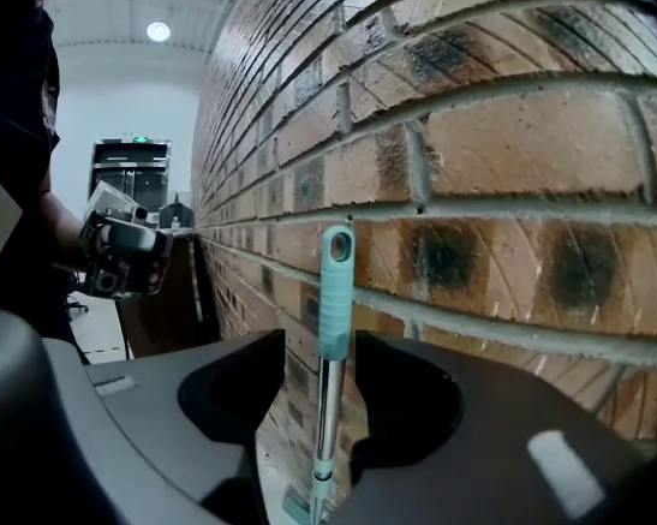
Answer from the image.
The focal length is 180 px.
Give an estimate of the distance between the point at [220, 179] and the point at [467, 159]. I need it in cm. 60.4 centimeters
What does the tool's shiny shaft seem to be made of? It seems to be made of metal.
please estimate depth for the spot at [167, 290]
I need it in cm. 67.7 centimeters
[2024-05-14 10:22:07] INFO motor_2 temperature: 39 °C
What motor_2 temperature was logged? The logged motor_2 temperature was 39 °C.
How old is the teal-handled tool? Can't tell from the photo.
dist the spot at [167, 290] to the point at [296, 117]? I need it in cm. 93.1 centimeters
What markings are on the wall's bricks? Dark patches and diagonal lines.
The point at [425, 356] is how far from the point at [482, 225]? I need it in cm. 6.5 centimeters
